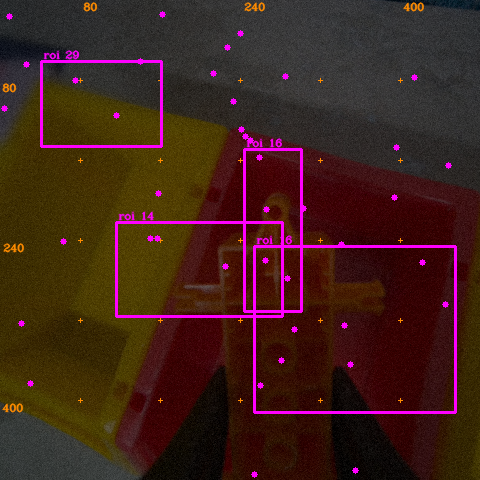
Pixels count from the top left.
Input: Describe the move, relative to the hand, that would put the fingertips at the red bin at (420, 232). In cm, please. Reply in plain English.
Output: Relative to the jaws and in their own frame, the red bin at (420, 232) is 7.8 centimetres to the right, 2.3 centimetres up and 7.0 centimetres forward.
